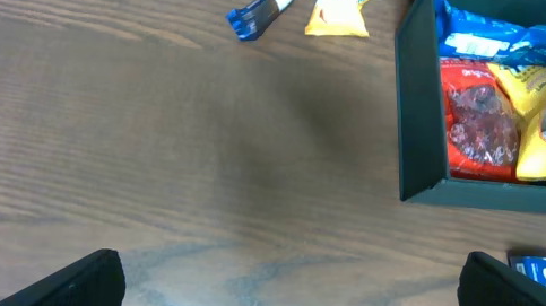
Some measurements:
- end effector tip to the yellow cheese packet at (337, 20) distance: 0.314 m.
- fingertip-to-yellow bag at (530, 84) lateral offset: 0.224 m right.
- Hand cam up/down from the gripper axis for the dark blue snack packet at (249, 18): Up.
- the yellow bag at (530, 84) ahead of fingertips along the gripper's axis: 0.256 m.
- side offset from the gripper to the dark blue snack packet at (249, 18): 0.038 m left.
- gripper approach offset of the dark blue snack packet at (249, 18): 0.300 m.
